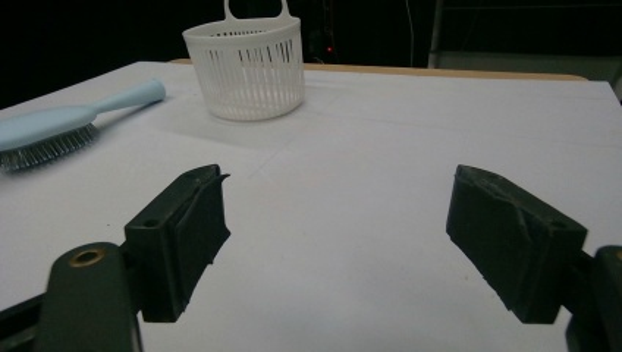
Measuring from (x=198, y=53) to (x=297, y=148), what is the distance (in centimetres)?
15.0

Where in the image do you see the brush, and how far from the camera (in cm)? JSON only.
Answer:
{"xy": [65, 123], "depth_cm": 32.6}

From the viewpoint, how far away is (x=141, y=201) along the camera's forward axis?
256 mm

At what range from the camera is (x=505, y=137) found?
0.28 m

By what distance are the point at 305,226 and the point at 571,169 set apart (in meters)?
0.20

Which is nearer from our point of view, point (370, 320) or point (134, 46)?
point (370, 320)

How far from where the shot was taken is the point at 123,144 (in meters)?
0.35

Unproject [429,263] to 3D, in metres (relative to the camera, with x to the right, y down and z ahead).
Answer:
(0.068, 0.050, 0.181)

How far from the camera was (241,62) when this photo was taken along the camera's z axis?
0.32 m

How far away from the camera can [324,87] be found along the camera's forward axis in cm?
43.6

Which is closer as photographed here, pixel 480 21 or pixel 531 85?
pixel 531 85

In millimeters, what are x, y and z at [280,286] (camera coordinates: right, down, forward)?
(-16, 62, 178)

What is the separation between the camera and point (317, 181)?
25.7 centimetres

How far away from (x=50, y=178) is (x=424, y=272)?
0.34m

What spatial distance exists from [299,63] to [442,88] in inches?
7.03

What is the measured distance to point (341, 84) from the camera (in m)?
0.44

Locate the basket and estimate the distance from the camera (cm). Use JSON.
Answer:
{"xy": [244, 69], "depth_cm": 32.2}

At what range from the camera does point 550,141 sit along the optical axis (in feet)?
0.89

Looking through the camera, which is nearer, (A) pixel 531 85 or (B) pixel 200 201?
(B) pixel 200 201
